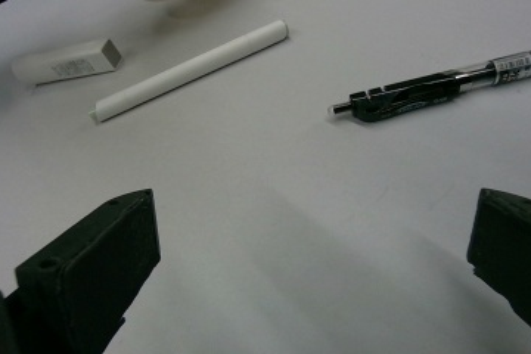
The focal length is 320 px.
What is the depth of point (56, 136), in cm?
22.4
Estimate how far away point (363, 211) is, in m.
0.13
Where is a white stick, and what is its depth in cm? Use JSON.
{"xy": [193, 70], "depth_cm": 21.3}
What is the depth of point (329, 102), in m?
0.17
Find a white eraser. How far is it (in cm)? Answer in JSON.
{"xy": [65, 61], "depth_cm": 25.2}
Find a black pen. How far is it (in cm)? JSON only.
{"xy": [449, 81], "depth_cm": 14.9}
